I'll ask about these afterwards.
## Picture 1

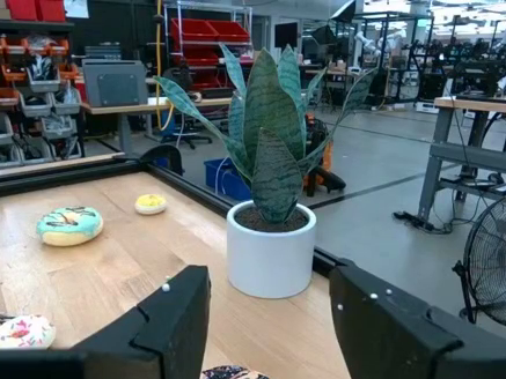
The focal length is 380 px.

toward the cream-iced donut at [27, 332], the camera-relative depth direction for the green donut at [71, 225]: closer
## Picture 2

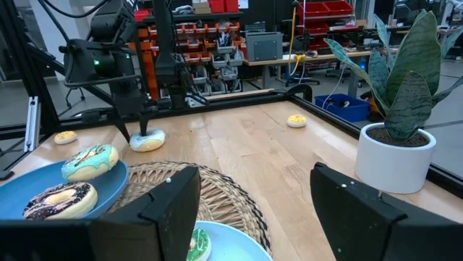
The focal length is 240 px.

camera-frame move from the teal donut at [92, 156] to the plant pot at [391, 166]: 44.1 centimeters to the right, 1.0 centimeters down and 3.1 centimeters back
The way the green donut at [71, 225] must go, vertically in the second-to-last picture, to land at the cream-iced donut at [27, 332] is down.
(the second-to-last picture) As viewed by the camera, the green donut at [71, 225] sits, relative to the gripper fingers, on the left.
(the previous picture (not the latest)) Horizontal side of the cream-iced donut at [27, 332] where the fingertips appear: right
